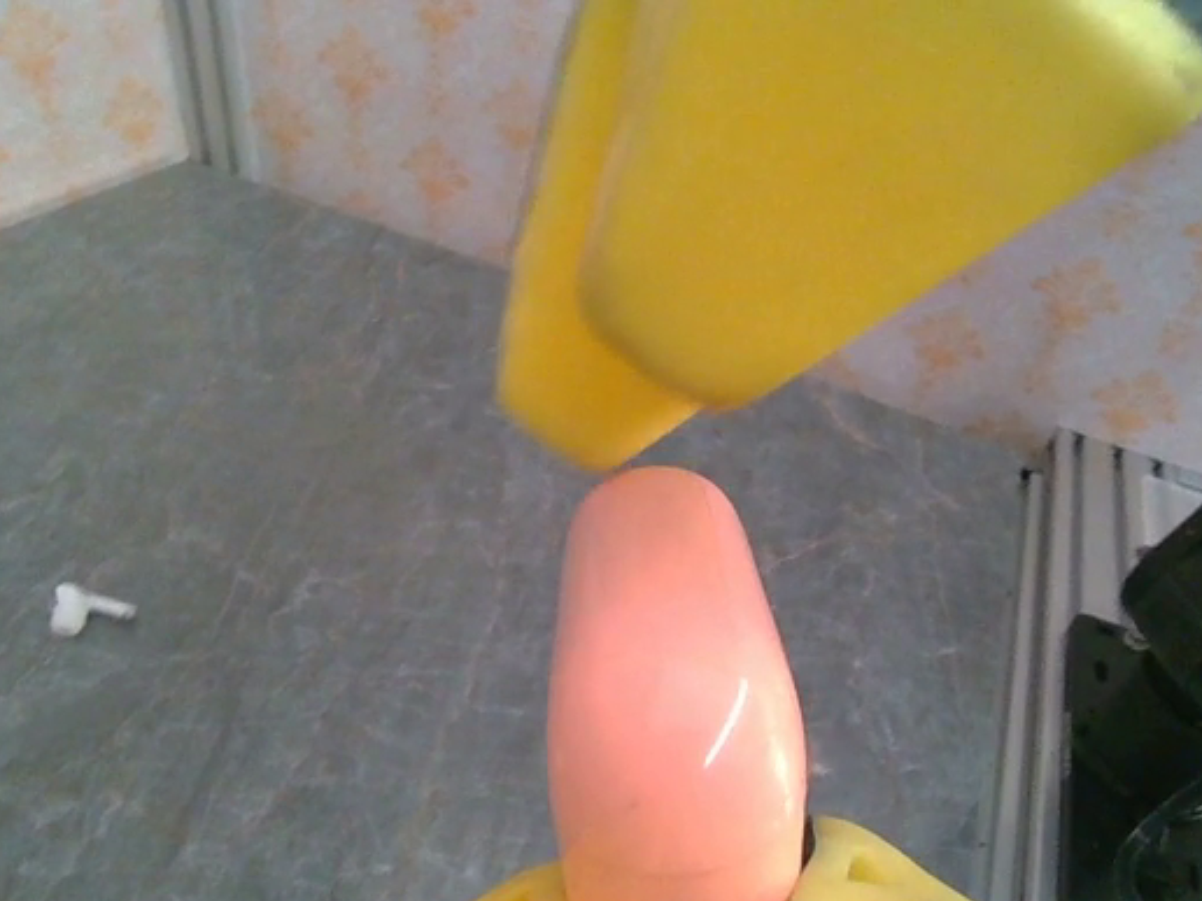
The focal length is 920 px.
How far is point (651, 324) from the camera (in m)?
0.065
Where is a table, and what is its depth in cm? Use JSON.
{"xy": [280, 443], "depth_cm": 51.0}
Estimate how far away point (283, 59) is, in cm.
71.9
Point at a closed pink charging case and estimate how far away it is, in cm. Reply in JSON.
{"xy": [674, 701], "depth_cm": 7.0}
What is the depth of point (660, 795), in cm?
6.7
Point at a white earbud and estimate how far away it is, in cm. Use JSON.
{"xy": [78, 611], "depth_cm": 39.4}
